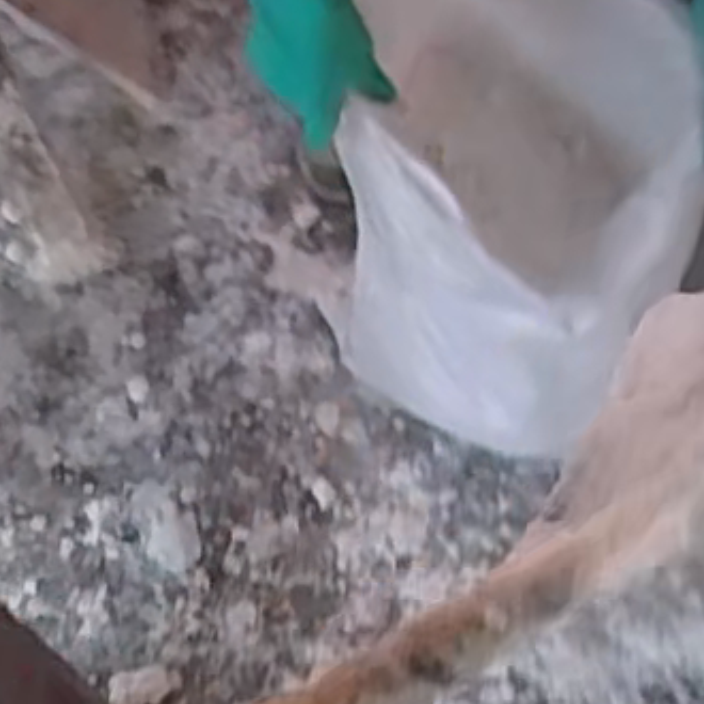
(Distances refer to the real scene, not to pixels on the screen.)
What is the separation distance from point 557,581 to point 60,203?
38.38 inches

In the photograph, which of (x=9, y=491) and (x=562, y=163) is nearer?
(x=562, y=163)

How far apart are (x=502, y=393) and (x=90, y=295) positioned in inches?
20.60

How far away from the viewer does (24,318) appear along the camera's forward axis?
1408 millimetres

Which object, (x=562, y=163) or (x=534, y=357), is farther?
(x=562, y=163)

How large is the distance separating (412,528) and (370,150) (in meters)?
0.464

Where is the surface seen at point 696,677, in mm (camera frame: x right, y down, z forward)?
(337, 317, 1183)

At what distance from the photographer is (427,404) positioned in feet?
4.215

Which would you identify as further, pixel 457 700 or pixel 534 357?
pixel 457 700

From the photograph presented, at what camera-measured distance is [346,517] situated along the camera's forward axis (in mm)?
1276

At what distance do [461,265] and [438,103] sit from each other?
0.238 m

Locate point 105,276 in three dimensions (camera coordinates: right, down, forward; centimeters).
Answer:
(-28.8, -9.0, 142.0)

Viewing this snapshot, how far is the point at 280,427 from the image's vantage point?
4.353 feet

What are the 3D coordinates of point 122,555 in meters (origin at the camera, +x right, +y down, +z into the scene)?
(-0.237, 0.210, 1.274)

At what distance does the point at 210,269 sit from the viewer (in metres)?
1.413

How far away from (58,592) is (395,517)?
352mm

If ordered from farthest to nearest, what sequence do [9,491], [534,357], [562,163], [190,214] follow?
[190,214]
[9,491]
[562,163]
[534,357]

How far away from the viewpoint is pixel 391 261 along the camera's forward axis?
1095 millimetres

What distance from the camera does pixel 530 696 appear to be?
1201 mm

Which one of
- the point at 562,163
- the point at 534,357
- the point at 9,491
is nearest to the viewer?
the point at 534,357

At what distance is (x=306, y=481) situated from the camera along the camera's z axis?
1295 mm

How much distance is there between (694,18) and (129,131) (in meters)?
0.826

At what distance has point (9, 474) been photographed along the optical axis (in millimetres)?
1308
